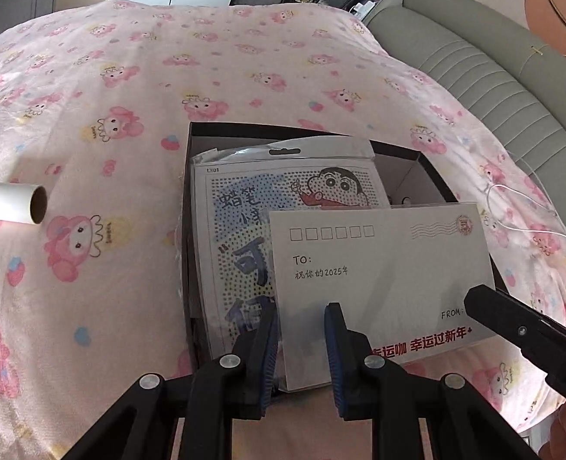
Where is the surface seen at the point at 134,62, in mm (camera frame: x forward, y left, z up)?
(406, 309, 347)

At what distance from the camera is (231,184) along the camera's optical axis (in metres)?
0.21

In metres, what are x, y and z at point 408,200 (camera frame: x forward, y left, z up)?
(0.360, -0.183, 0.045)

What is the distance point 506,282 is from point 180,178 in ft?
1.61

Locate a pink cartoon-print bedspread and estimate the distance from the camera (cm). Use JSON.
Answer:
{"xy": [83, 264], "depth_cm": 20.0}

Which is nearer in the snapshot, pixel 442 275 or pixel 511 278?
pixel 442 275

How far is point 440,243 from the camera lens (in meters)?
0.14

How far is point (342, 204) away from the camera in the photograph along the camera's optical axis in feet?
0.71

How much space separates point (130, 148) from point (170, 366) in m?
0.27

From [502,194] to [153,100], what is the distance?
2.349 ft

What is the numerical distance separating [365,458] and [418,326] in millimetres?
168

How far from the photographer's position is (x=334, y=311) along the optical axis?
108 millimetres

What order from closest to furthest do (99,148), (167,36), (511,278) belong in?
(99,148), (511,278), (167,36)

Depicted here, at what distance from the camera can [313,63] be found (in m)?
0.59

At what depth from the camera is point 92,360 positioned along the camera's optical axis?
0.518 feet

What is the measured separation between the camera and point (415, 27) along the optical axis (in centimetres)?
73.7

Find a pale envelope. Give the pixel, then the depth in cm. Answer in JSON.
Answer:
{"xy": [381, 272], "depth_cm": 13.1}

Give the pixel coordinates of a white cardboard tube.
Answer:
(12, 203)

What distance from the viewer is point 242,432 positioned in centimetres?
17.3
